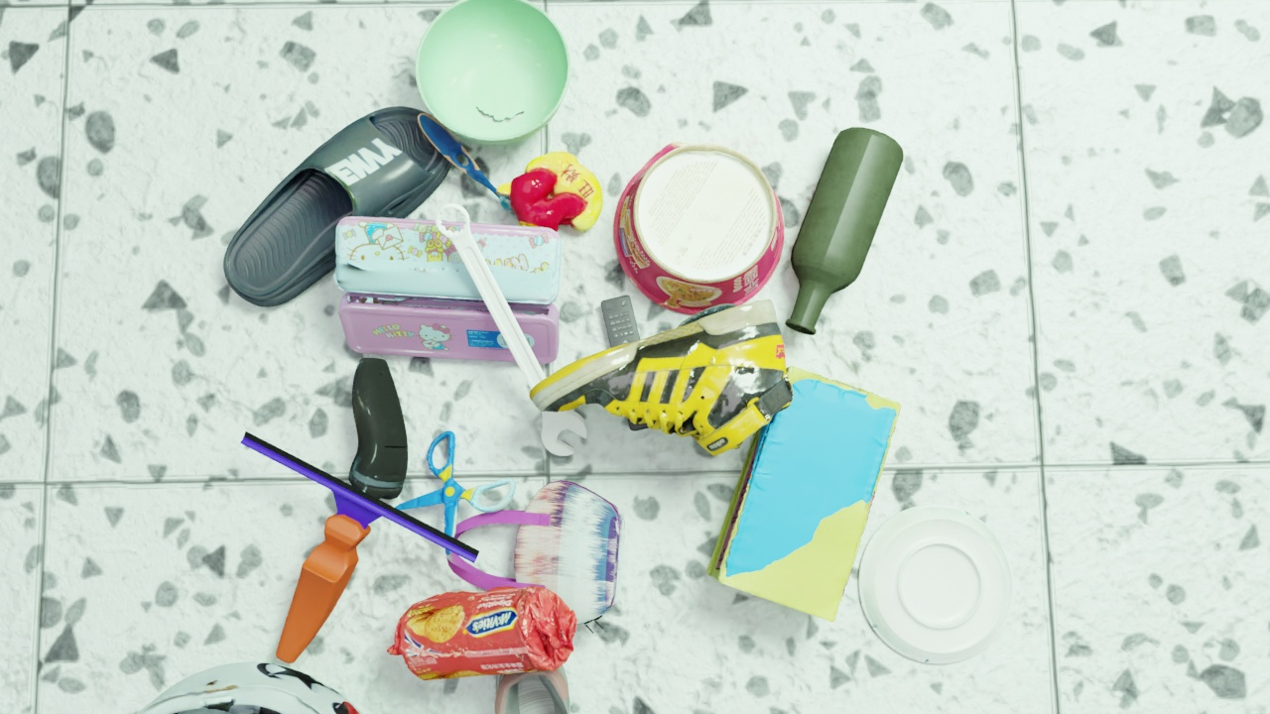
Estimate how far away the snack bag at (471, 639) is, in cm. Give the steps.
Edge pixels: (394, 639), (577, 626)
True size parallel to the image plane ≈ 16.9 cm
Apparent size = √((577 − 394)² + (639 − 626)²) = 183 px
Focal length ≈ 910 px
Depth = focal length × true size / apparent size = 910 × 16.9 / 183 = 84.0 cm
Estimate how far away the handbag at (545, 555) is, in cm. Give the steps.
Edge pixels: (447, 558), (618, 558)
True size parallel to the image plane ≈ 16.5 cm
Apparent size = 618 − 447 = 171 px
Depth = focal length × true size / apparent size = 910 × 16.5 / 171 = 87.8 cm
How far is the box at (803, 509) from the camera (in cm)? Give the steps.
Edge pixels: (843, 383), (770, 602)
True size parallel to the image plane ≈ 22.3 cm
Apparent size = √((843 − 770)² + (602 − 383)²) = 231 px
Depth = focal length × true size / apparent size = 910 × 22.3 / 231 = 87.8 cm
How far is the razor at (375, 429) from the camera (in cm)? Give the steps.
Edge pixels: (382, 359), (377, 498)
True size parallel to the image plane ≈ 13.7 cm
Apparent size = √((382 − 377)² + (498 − 359)²) = 139 px
Depth = focal length × true size / apparent size = 910 × 13.7 / 139 = 89.7 cm
